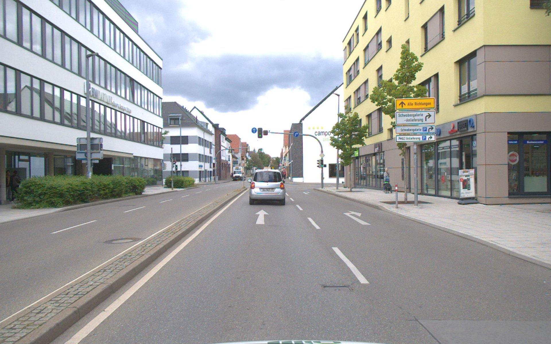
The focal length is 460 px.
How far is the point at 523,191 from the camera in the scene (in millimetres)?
18731

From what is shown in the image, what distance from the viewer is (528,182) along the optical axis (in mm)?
20132

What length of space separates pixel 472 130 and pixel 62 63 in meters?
26.0

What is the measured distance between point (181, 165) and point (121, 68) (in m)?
35.7

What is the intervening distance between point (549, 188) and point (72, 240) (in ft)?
58.0

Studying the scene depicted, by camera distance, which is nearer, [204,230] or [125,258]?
[125,258]

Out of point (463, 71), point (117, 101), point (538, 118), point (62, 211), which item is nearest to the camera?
point (538, 118)

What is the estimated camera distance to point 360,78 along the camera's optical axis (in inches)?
1753

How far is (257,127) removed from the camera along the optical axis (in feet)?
161

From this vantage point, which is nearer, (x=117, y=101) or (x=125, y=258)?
(x=125, y=258)

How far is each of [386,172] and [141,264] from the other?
1000 inches

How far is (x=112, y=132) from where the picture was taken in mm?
40351

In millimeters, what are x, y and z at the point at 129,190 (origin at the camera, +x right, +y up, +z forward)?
(-10471, -1429, 32324)

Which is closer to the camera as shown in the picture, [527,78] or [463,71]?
[527,78]

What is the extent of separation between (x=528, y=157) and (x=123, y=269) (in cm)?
2198

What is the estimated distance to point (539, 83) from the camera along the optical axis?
18635mm

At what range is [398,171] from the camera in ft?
102

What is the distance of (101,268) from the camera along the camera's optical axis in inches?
261

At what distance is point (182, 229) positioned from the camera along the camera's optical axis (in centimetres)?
1115

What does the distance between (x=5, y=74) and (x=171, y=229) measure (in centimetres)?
1841

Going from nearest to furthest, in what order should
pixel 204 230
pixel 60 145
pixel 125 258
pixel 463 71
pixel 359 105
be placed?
pixel 125 258, pixel 204 230, pixel 463 71, pixel 60 145, pixel 359 105

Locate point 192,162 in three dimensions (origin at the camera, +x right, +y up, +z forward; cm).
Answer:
(-1448, 105, 7717)

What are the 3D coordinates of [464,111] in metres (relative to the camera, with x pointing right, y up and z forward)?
(8.18, 2.46, 20.57)
